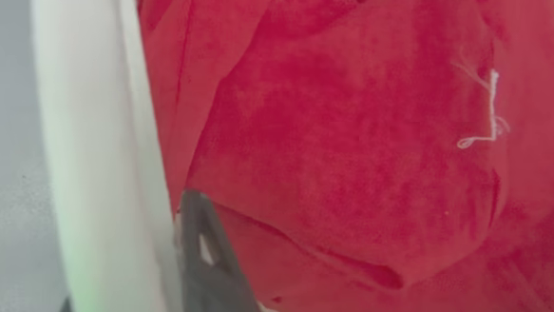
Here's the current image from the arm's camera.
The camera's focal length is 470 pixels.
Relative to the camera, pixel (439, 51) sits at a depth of 19.8 cm.
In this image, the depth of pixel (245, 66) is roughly 19.1 cm.
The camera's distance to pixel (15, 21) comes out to 21.6 cm.
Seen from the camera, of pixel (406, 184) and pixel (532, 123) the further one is pixel (532, 123).
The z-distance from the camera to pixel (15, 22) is 21.6 cm.
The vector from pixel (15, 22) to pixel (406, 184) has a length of 19.6 cm.
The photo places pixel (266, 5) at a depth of 19.1 cm.
